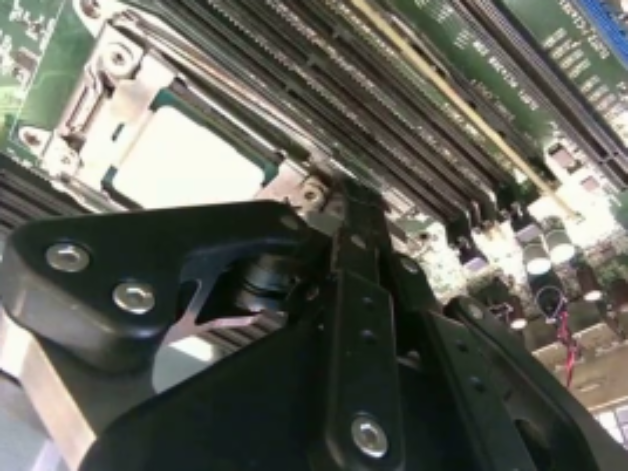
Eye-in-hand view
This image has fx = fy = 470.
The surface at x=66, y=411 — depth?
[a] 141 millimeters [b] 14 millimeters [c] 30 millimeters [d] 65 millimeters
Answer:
[d]
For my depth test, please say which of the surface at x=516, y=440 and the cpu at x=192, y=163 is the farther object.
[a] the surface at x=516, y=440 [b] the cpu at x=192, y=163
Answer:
[b]
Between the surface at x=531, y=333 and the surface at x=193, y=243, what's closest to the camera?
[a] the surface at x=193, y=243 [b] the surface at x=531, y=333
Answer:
[a]
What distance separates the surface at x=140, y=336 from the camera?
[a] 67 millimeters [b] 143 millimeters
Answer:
[a]
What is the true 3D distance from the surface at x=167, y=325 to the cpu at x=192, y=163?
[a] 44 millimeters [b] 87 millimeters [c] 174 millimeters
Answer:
[b]
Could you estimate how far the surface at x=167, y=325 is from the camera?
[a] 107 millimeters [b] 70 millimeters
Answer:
[b]
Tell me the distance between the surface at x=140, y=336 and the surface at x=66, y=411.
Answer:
14 millimeters
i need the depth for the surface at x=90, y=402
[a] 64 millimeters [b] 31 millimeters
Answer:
[a]
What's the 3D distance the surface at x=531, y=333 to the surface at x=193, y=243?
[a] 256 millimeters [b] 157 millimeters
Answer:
[b]
